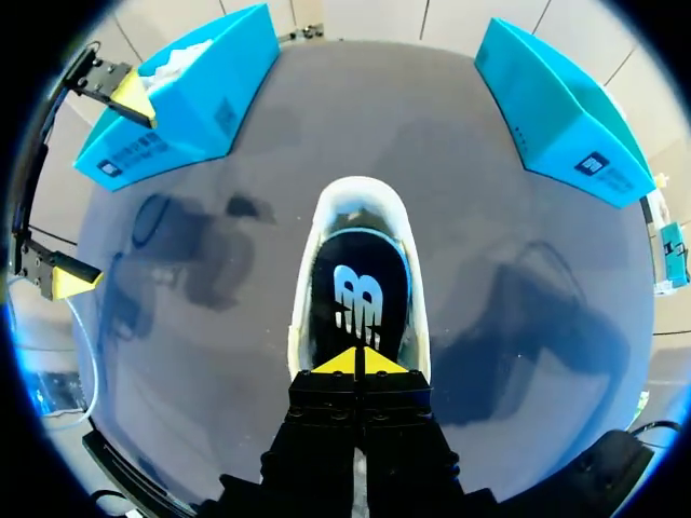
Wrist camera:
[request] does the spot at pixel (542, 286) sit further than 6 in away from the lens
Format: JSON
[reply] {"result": true}
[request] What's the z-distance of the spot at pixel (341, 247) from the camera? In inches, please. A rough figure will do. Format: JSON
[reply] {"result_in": 5}
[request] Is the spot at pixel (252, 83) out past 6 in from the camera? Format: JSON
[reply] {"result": true}
